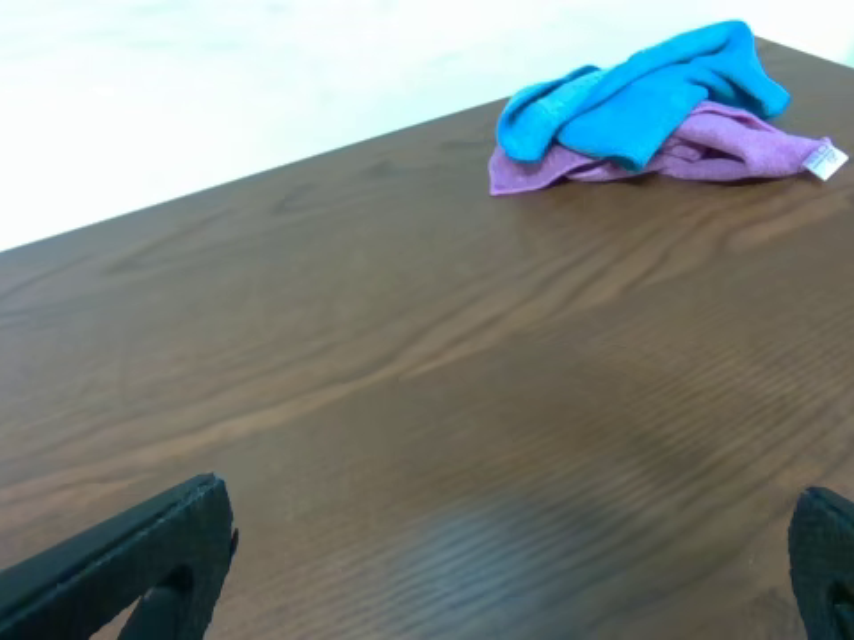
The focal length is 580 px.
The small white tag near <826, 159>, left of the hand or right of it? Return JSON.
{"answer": "right"}
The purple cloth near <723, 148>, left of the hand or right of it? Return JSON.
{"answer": "right"}
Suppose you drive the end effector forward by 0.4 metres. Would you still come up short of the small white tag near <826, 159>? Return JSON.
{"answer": false}
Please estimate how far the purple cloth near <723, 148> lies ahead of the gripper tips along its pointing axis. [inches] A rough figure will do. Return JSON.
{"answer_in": 14}
